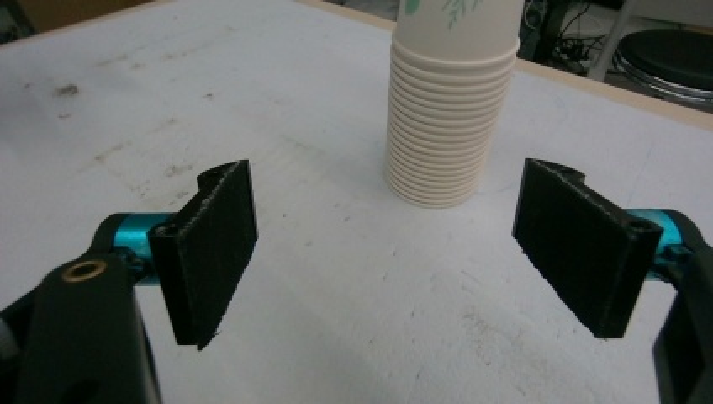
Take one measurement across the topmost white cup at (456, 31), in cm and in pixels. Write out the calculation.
Physical size ≈ 6.3 cm
Opposite edges: (396, 31), (517, 31)
Size in the image = 517 − 396 = 121 px
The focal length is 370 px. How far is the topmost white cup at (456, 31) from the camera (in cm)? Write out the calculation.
Depth = focal length × physical size ÷ size in the image = 370 × 6.3 ÷ 121 = 19.3 cm
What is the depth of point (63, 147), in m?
0.319
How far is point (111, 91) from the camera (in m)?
0.385
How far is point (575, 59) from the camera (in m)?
1.732
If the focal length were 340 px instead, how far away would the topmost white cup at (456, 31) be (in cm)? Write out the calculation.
Depth = focal length × physical size ÷ size in the image = 340 × 6.3 ÷ 121 = 17.7 cm
